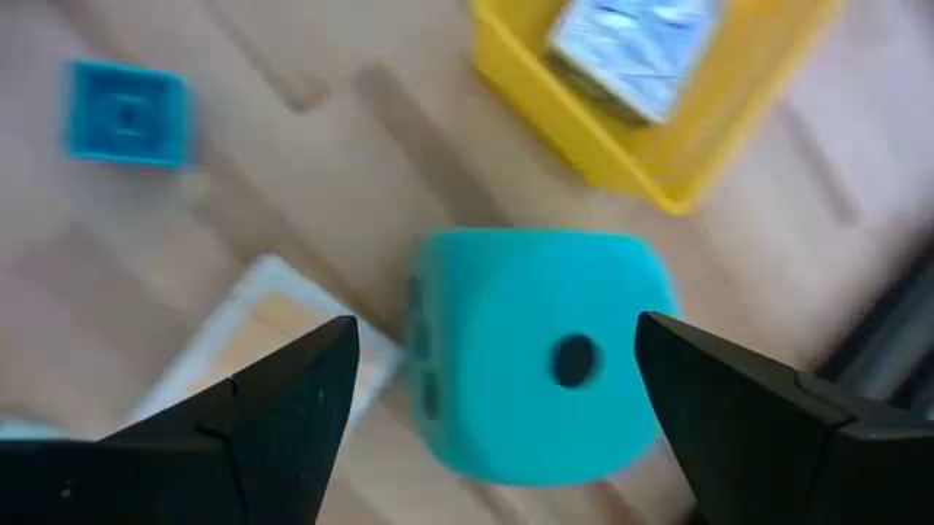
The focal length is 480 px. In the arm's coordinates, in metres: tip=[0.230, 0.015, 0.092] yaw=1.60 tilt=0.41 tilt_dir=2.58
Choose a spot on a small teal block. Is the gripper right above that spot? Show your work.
Small teal block: pixel (530, 299)
Where the gripper would land: (479, 321)
Gap right in the image ≈ 0.015 m
Gap up in the image ≈ 0.007 m
Image right, in the arm's axes = (cos(yaw), sin(yaw)) = (cos(1.60), sin(1.60)) = (-0.029, 1.000)
Image up, in the arm's axes = (-sin(yaw), cos(yaw)) = (-1.000, -0.029)
Move = gap right × image right + gap up × image up = 0.015 × (-0.029, 1.000) + 0.007 × (-1.000, -0.029) = (-0.007, 0.015) m
New position = tip + move = (0.230, 0.015) + (-0.007, 0.015) = (0.223, 0.030) m
Distance to move = √((-0.007)² + 0.015²) = 0.017 m
Lined up (within 0.02 m)? 0.017 < 0.02, so yes
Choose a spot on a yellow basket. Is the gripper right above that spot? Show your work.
Yellow basket: pixel (657, 162)
Where the gripper would land: (479, 321)
Gap right in the image ≈ 0.100 m
Gap up in the image ≈ 0.060 m
Image right, in the arm's axes = (cos(yaw), sin(yaw)) = (cos(1.60), sin(1.60)) = (-0.029, 1.000)
Image up, in the arm's axes = (-sin(yaw), cos(yaw)) = (-1.000, -0.029)
Move = gap right × image right + gap up × image up = 0.100 × (-0.029, 1.000) + 0.060 × (-1.000, -0.029) = (-0.063, 0.098) m
New position = tip + move = (0.230, 0.015) + (-0.063, 0.098) = (0.167, 0.113) m
Distance to move = √((-0.063)² + 0.098²) = 0.117 m
Lined up (within 0.02 m)? 0.117 ≥ 0.02, so no
